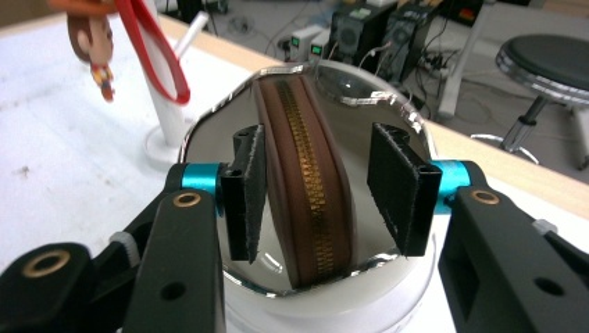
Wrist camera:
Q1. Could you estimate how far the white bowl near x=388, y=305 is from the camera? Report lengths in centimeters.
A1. Approx. 17.5 centimeters.

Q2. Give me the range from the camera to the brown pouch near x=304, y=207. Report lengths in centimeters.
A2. Approx. 11.0 centimeters.

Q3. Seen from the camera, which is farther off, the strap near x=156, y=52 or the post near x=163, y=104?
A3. The post.

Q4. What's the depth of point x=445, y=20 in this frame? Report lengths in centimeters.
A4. Approx. 229.1 centimeters.

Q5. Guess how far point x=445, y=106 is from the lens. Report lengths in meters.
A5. Approx. 1.412 meters.

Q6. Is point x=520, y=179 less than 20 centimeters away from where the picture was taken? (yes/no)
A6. No.

